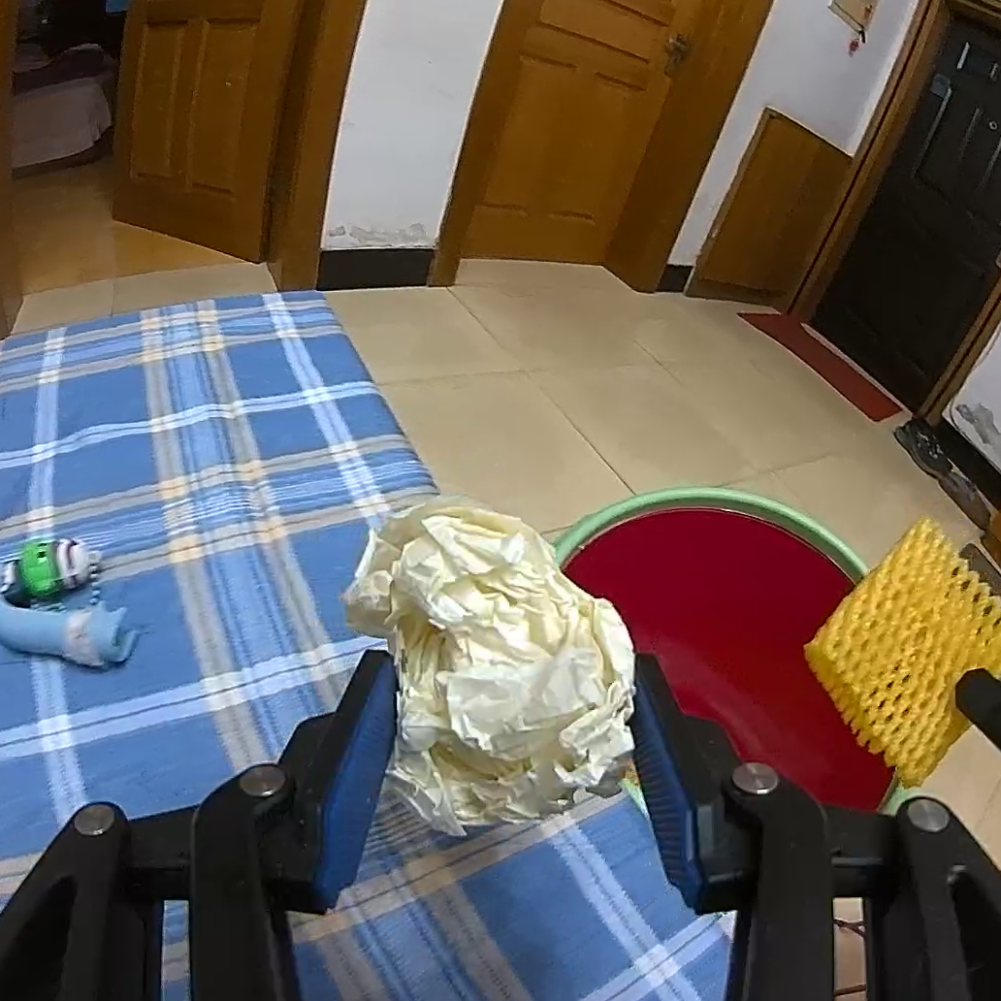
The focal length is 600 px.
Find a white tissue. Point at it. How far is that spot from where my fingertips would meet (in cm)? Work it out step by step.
Where the fingertips would meet: pixel (516, 669), depth ≈ 13.1 cm
White tissue: pixel (516, 666), depth ≈ 9.6 cm
Forward = object depth − fingertip depth = 9.6 − 13.1 = -3.5 cm
Right of the fingertips ≈ 0.0 cm
Down from the fingertips ≈ -1.0 cm
Straight-line distance = √(forward² + right² + down²) = √((-3.5)² + 0.0² + (-1.0)²) = 3.6 cm
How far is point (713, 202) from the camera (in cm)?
200.5
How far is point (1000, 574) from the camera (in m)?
1.504
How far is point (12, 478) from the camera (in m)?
0.208
